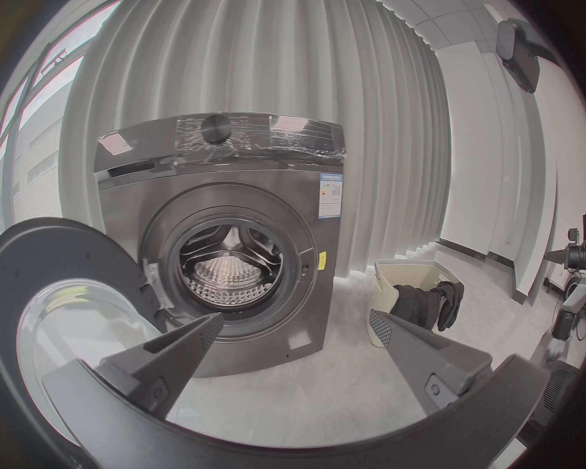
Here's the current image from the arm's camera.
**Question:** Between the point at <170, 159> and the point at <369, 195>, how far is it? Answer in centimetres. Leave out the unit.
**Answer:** 109.4

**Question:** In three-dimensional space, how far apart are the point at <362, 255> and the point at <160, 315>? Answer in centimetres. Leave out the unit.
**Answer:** 121.3

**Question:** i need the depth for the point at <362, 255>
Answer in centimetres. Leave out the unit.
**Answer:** 114.9

